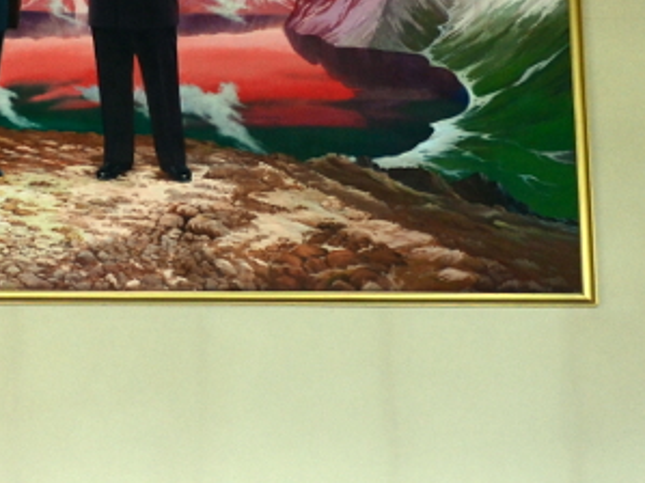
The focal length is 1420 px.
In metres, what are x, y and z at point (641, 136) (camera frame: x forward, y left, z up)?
(8.73, -1.80, 0.61)

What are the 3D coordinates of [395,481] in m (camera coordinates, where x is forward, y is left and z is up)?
(8.17, -0.39, -1.35)

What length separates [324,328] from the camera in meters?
8.18

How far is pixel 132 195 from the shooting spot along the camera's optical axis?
803 cm

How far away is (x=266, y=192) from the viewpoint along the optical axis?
26.8 feet

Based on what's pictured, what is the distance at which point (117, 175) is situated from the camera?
26.4 feet

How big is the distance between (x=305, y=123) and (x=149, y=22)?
1.07 metres

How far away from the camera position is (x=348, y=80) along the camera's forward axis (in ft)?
27.5

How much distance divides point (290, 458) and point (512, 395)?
1309 millimetres

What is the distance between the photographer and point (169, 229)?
317 inches

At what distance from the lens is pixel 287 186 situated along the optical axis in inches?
323

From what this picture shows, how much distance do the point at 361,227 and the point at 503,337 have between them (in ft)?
3.32

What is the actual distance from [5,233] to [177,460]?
1605 millimetres

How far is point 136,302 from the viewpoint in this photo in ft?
26.2

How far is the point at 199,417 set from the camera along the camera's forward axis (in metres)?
7.98

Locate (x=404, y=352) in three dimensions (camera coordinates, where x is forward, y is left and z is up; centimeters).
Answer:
(825, -44, -63)

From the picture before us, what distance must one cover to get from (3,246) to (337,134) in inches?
79.8

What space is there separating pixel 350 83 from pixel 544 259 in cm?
149
